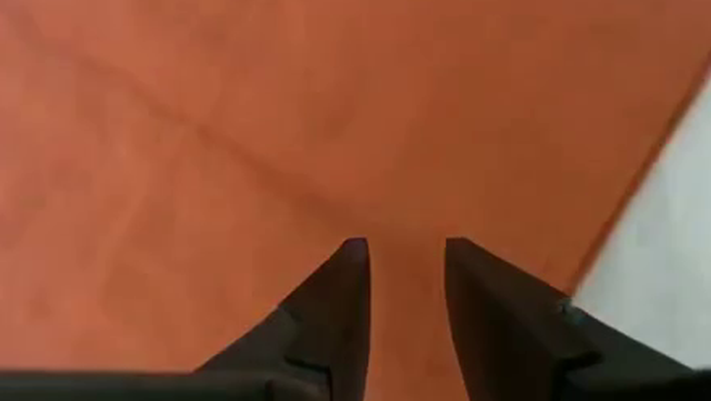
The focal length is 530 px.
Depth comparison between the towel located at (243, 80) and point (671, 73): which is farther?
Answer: the towel located at (243, 80)
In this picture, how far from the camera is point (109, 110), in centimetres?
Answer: roughly 16.7 centimetres
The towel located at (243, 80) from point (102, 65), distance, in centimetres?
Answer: roughly 5.1 centimetres
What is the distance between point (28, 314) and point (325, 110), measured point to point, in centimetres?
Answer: roughly 11.7 centimetres
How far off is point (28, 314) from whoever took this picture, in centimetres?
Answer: roughly 16.9 centimetres
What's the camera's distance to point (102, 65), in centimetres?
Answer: roughly 16.9 centimetres
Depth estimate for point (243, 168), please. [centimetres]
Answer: roughly 15.4 centimetres
